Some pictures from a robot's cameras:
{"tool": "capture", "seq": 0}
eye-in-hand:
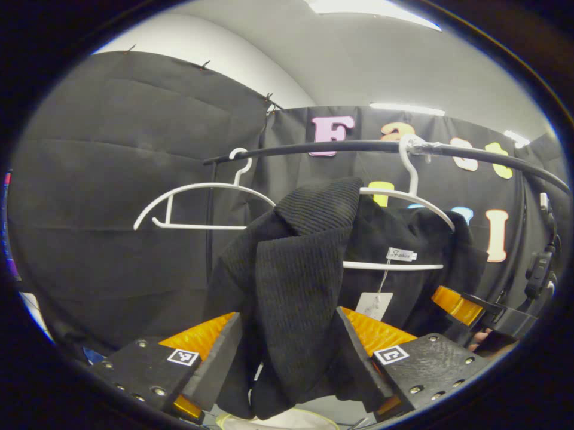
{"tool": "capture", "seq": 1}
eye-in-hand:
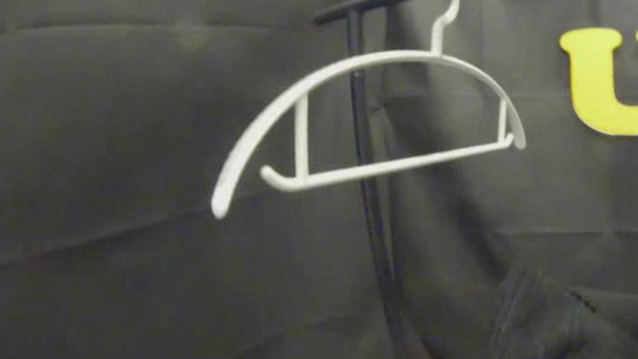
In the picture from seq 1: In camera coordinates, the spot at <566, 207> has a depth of 80.0 cm.
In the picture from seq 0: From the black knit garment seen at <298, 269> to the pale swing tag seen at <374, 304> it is 17.0 cm.
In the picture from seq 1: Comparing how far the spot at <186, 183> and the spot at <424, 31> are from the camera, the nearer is the spot at <186, 183>.
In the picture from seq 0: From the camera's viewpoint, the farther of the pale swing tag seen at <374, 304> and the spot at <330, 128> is the spot at <330, 128>.
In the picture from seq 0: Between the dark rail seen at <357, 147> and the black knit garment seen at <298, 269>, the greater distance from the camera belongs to the dark rail.
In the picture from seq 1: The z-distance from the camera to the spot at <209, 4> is 74.4 cm.
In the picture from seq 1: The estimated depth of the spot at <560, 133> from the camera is 79.9 cm.
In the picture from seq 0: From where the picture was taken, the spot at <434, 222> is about 23.5 cm away.
